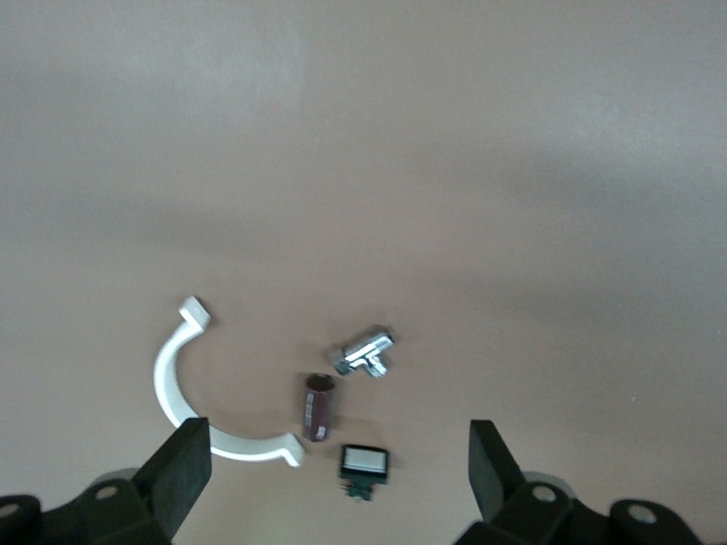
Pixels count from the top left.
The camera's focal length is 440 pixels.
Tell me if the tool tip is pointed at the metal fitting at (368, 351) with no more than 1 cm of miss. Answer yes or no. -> no
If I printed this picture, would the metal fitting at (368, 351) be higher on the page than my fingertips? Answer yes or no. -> yes
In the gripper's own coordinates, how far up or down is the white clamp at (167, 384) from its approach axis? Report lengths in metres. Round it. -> 0.07 m down
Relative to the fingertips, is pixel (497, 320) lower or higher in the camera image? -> higher
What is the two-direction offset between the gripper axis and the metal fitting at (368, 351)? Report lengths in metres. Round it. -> 0.01 m right, 0.03 m down
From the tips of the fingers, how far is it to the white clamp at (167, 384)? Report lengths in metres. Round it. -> 0.33 m
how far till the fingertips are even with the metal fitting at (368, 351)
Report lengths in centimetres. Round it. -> 24 cm
